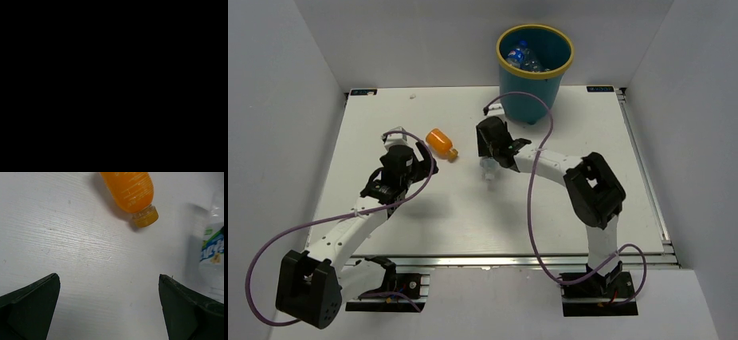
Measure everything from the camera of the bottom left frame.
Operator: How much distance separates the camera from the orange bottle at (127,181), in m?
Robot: 0.244
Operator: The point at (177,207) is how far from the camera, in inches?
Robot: 13.4
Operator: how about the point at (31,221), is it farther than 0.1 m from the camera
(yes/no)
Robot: yes
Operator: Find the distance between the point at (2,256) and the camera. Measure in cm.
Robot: 24.1
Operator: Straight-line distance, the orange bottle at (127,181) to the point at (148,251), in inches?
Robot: 4.9
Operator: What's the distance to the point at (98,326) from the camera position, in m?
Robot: 0.273
